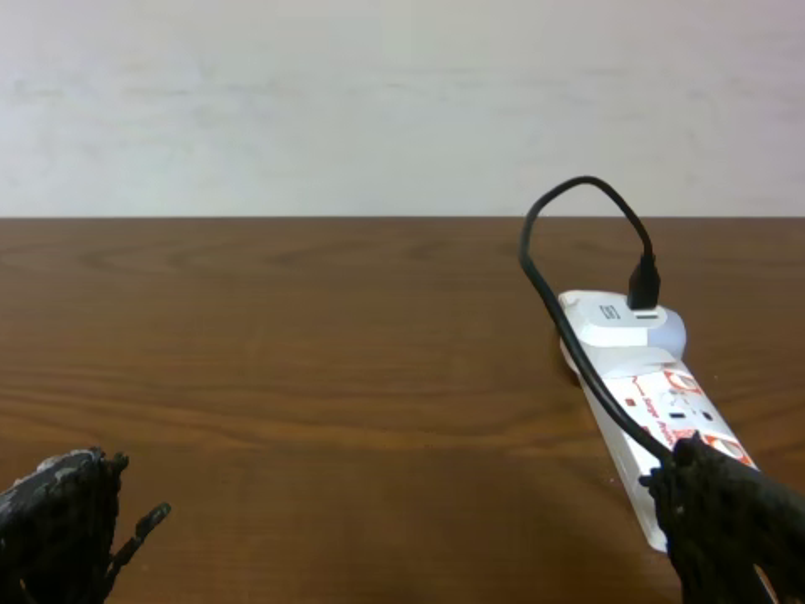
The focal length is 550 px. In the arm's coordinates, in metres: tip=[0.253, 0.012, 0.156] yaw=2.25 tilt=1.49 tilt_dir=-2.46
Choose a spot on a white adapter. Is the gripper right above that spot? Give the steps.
White adapter: pixel (634, 341)
Spot straight below the gripper: below the picture
Error right in the picture ≈ 0.151 m
Error up in the picture ≈ 0.212 m
Picture right, in the arm's axes = (cos(yaw), sin(yaw)) = (cos(2.25), sin(2.25)) = (-0.628, 0.778)
Picture up, in the arm's axes = (-sin(yaw), cos(yaw)) = (-0.778, -0.628)
Move = error right * picture right + error up * picture up = 0.151 * (-0.628, 0.778) + 0.212 * (-0.778, -0.628) = (-0.260, -0.016) m
Target = tip + move = (0.253, 0.012) + (-0.260, -0.016) = (-0.007, -0.004) m
Length of the move = sqrt((-0.260)^2 + (-0.016)^2) = 0.260 m
Lined up (within 0.02 m)? 0.260 >= 0.02, so no
